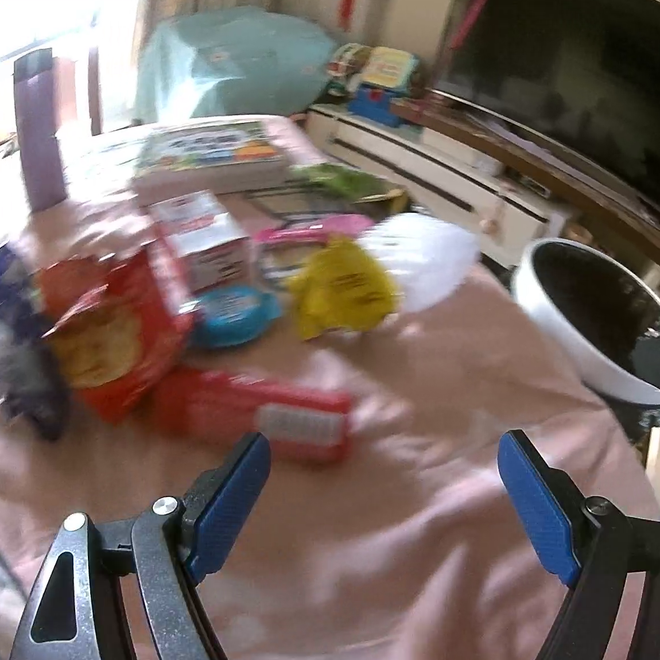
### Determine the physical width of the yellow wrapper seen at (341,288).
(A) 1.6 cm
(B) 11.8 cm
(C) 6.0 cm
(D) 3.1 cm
C

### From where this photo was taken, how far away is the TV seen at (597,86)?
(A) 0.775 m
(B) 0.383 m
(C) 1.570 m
A

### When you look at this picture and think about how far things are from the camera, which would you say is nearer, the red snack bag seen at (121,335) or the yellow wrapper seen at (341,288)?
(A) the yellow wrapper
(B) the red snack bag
B

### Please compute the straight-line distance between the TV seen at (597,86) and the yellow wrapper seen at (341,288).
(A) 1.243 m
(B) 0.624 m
A

